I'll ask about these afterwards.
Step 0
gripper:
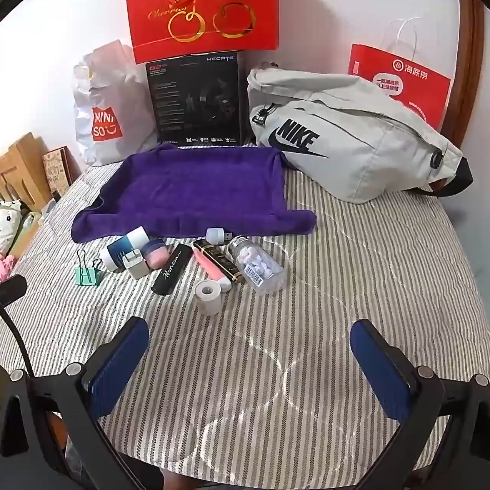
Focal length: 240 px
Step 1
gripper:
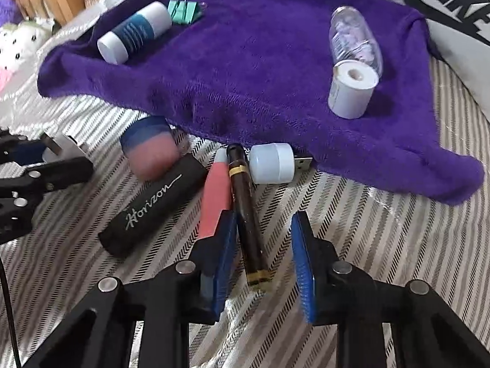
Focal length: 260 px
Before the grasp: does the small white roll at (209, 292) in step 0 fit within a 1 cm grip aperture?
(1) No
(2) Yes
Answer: (1)
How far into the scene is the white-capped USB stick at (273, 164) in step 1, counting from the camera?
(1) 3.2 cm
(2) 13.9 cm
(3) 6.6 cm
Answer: (2)
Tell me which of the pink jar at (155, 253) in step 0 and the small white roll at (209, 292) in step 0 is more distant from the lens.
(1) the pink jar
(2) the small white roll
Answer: (1)
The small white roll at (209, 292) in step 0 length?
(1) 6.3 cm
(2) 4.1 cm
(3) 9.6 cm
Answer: (2)
